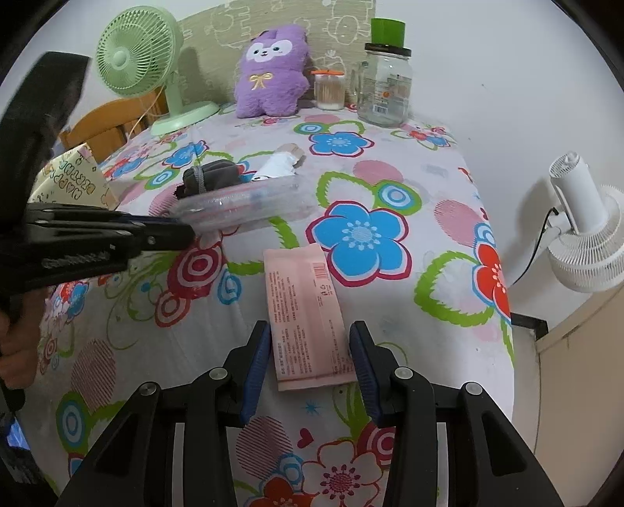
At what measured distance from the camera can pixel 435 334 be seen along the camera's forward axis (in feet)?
0.409

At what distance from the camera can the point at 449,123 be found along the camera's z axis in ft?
1.228

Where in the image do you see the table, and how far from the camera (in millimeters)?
[448,203], 200 millimeters

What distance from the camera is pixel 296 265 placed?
0.148 meters

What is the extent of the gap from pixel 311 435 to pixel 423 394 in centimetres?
6.3

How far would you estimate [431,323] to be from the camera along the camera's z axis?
129 mm

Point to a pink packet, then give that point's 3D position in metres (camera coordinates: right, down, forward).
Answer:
(306, 312), at (-0.002, 0.025, 0.129)

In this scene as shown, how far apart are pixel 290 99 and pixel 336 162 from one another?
205 mm

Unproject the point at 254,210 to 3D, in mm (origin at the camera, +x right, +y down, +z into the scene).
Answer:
(-42, -43, 176)

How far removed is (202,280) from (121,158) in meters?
0.421

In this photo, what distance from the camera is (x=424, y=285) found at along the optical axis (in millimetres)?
146

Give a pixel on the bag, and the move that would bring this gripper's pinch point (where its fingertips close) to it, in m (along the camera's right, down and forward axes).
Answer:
(242, 205), offset (-0.052, -0.083, 0.042)

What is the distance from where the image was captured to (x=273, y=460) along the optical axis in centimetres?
8.7

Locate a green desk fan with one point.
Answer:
[144, 62]

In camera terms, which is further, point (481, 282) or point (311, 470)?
point (481, 282)

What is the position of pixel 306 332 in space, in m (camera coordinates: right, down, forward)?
(-0.002, 0.034, 0.122)

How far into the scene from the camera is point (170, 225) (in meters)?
0.137

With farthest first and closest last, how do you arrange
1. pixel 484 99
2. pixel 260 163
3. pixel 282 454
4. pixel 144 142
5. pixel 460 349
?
pixel 144 142, pixel 484 99, pixel 260 163, pixel 460 349, pixel 282 454

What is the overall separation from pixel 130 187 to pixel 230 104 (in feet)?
1.172

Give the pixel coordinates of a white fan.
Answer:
(584, 234)

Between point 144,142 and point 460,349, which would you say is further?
point 144,142

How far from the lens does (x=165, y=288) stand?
0.149 meters
